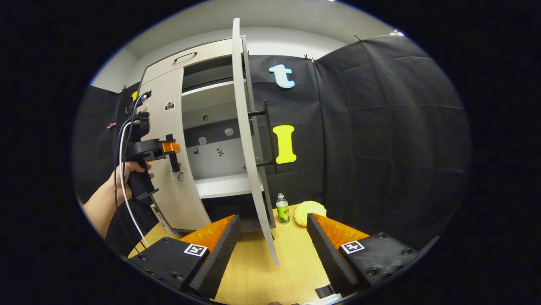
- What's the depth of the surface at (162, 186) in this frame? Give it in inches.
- 16.1 in.
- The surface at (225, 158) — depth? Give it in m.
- 0.700 m.
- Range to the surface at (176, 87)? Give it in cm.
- 32.4 cm.
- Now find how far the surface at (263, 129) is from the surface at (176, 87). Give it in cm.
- 63.1 cm.
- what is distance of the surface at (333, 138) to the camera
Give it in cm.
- 91.8 cm.
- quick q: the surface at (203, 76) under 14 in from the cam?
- No.
